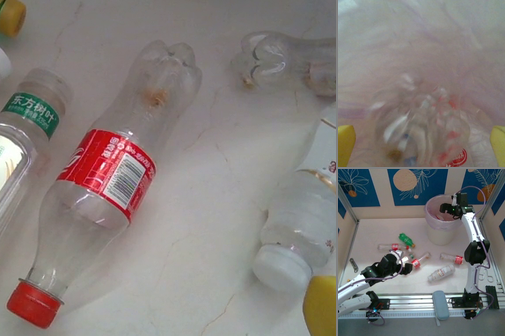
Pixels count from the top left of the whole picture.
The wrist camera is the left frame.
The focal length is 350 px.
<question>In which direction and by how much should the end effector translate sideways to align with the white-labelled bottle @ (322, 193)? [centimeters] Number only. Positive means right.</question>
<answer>15.2</answer>
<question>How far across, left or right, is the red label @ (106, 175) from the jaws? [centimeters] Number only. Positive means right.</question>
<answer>-1.4</answer>
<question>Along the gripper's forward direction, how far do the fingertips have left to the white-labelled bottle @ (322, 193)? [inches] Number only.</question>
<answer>6.5</answer>
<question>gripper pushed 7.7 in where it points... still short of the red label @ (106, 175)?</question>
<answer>nope</answer>
